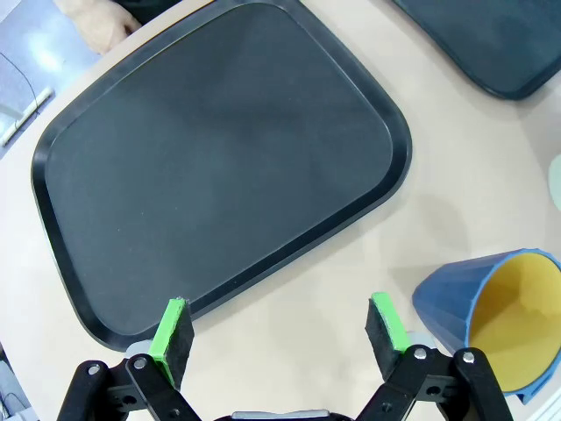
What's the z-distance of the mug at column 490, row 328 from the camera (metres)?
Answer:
0.178 meters
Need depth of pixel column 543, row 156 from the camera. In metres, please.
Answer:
0.238 meters
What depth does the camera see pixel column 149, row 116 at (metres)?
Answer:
0.279 meters
